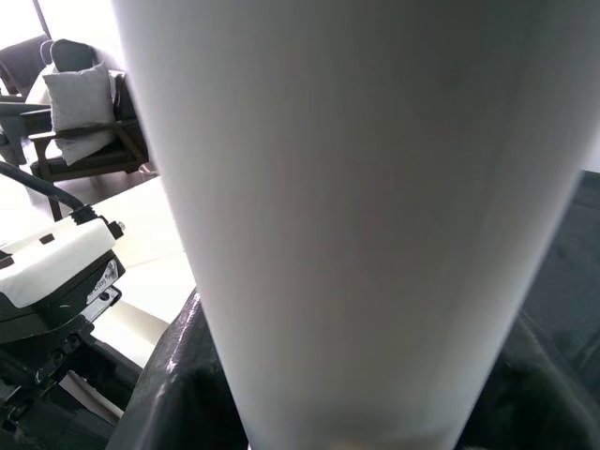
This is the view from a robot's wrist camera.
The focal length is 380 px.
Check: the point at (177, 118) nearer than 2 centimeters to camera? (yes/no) No.
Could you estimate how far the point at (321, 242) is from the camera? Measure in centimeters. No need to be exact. 5
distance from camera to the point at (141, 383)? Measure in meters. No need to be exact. 0.06
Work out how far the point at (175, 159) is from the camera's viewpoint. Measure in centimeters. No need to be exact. 5
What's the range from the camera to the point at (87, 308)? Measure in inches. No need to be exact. 5
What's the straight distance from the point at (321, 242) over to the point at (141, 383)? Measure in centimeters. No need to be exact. 4
